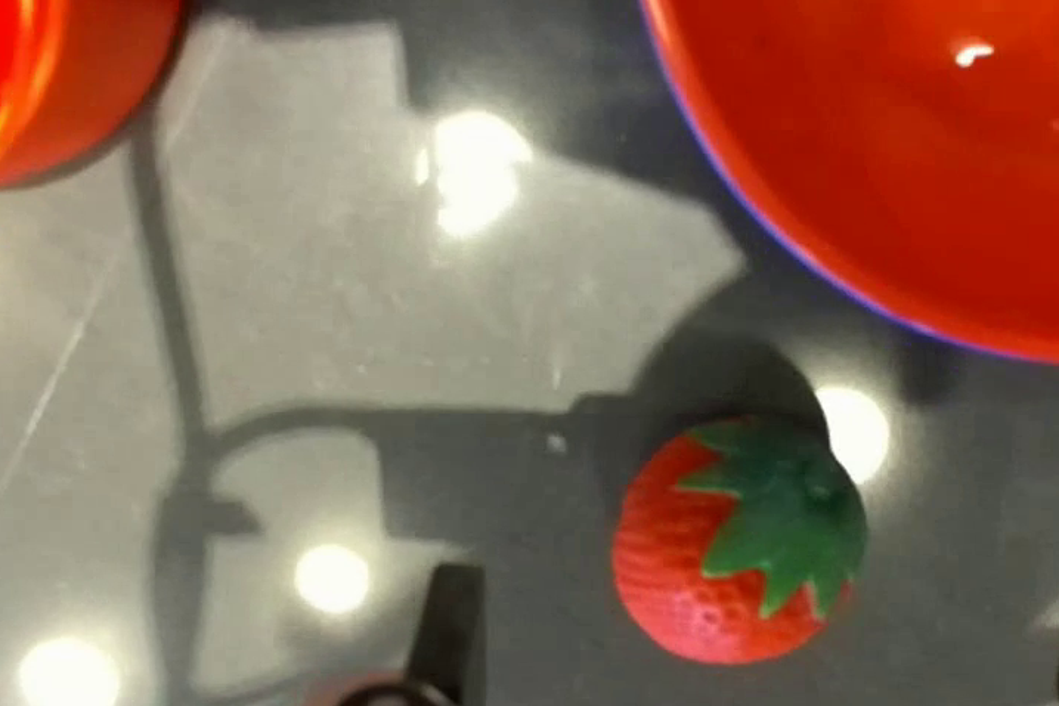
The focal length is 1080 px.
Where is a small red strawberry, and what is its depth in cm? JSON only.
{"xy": [740, 535], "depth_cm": 17.6}
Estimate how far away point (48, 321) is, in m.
0.22
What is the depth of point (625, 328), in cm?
20.7
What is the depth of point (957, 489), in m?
0.22
